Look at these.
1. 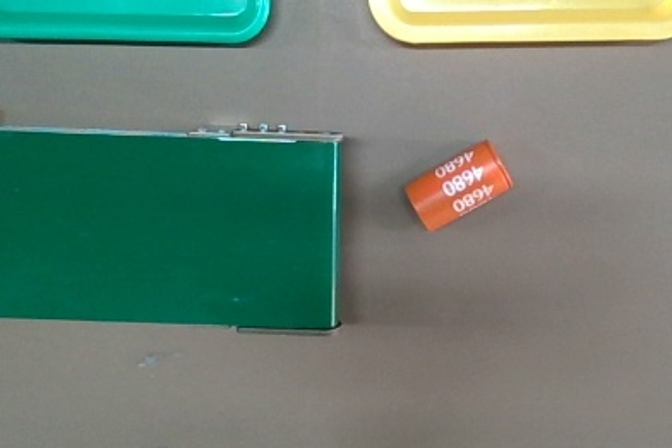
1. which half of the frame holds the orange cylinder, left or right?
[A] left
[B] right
[B] right
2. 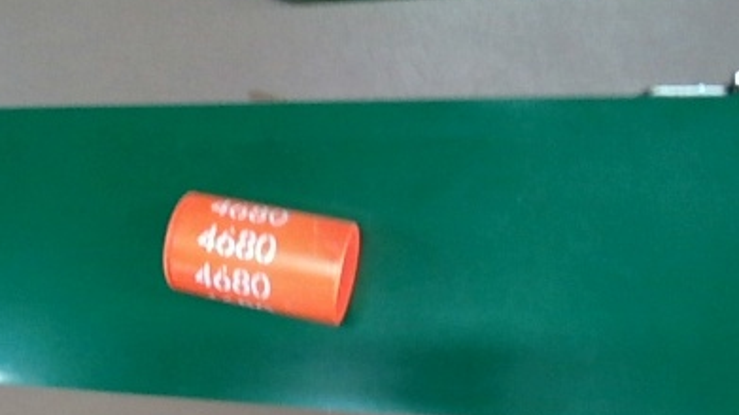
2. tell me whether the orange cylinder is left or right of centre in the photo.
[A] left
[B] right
[A] left
